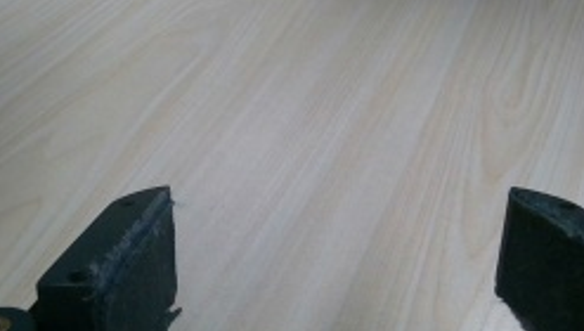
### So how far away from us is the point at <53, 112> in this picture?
24.6 cm

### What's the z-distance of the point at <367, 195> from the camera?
21.8 cm

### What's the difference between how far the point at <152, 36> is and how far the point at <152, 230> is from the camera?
19.8 cm

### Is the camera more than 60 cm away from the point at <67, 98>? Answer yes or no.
no

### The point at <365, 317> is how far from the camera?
18.2 cm

